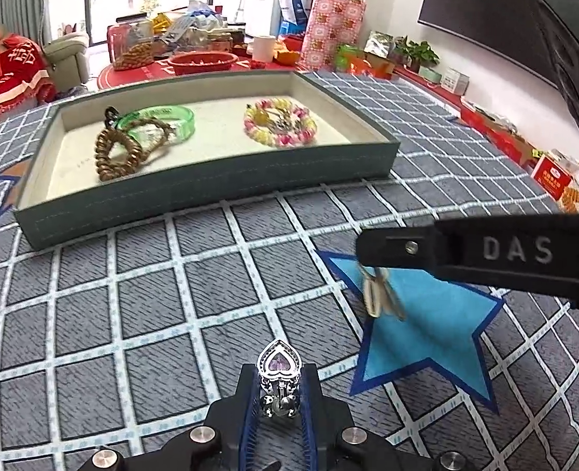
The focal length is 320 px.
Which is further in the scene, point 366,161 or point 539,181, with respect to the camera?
point 539,181

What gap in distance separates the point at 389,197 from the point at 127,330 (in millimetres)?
210

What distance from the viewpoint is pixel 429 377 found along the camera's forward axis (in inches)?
5.54

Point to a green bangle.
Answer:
[165, 115]

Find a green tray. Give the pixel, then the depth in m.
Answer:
(205, 181), 0.199 m

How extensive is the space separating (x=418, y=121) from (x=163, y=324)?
1.410 feet

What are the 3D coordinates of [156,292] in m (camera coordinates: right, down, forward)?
(-0.070, 0.029, 0.157)

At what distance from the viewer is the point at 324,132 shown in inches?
12.64

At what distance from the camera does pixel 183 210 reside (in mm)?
206

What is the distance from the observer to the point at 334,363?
141 millimetres

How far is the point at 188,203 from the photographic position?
0.205m

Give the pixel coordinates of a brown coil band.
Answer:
(116,152)

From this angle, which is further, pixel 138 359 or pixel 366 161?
pixel 366 161

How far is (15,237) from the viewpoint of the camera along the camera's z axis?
0.565 ft

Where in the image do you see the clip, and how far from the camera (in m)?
(381, 295), 0.159 m

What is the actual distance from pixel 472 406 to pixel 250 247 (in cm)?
15.6

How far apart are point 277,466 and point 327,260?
11.9 centimetres

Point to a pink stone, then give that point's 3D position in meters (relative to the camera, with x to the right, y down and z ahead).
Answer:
[278,368], at (-0.004, 0.055, 0.125)

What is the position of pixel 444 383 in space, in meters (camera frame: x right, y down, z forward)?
(0.082, 0.073, 0.139)

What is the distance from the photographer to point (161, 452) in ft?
0.192

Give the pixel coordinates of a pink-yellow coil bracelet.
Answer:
(280, 121)

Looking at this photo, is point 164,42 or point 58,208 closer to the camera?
point 58,208

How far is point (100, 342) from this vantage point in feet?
0.429
